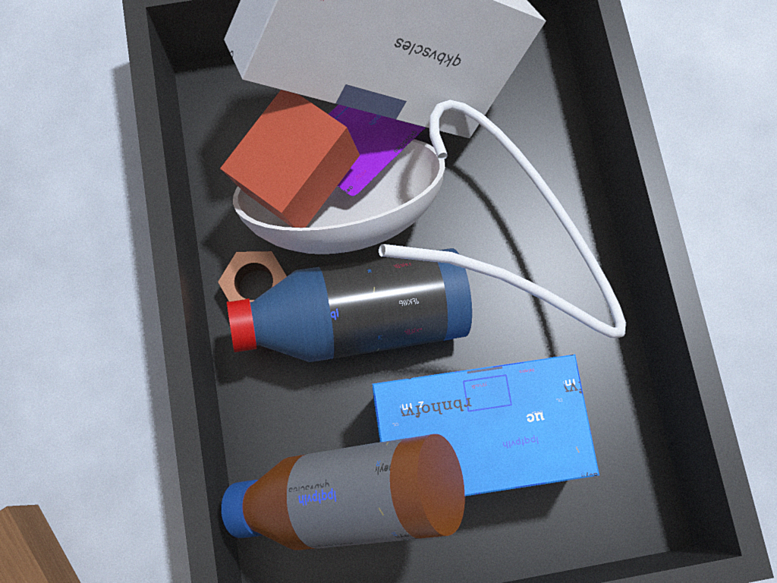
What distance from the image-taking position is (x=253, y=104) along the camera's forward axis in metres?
0.58

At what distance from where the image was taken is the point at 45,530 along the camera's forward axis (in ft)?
1.66

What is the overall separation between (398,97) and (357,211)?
0.260 ft

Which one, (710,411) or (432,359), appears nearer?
(710,411)

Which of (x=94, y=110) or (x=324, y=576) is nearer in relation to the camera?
(x=324, y=576)

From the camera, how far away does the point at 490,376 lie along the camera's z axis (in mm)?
462

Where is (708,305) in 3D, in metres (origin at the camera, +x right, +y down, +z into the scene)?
(0.209, 0.009, 0.551)

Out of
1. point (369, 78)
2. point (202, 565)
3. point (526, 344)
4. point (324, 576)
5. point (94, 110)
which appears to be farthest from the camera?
point (94, 110)

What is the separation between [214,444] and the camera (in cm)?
49.4

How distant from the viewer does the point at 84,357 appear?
1.771ft

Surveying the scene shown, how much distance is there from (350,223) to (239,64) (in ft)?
0.34

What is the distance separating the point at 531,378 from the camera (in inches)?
18.20

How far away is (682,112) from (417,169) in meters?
0.20

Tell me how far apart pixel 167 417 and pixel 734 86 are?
44.3cm

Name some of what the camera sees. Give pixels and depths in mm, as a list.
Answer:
- bottle [353, 496]: 404 mm
- box [498, 421]: 457 mm

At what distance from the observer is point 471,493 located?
44.8 centimetres

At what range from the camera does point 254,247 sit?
55.4 cm

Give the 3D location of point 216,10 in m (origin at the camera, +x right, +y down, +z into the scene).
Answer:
(-0.108, -0.176, 0.529)
